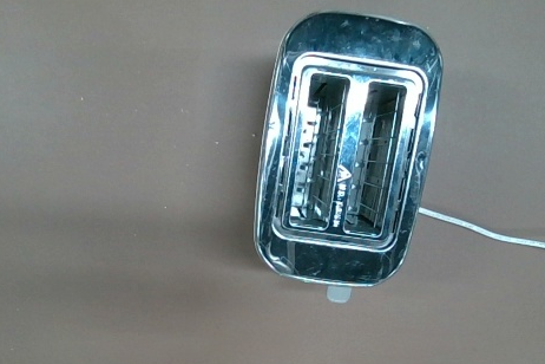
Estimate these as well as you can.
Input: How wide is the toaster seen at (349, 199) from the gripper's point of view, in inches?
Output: Roughly 6.1 in
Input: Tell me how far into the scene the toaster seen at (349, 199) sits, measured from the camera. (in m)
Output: Roughly 0.432 m
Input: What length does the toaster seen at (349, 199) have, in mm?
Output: Roughly 242 mm
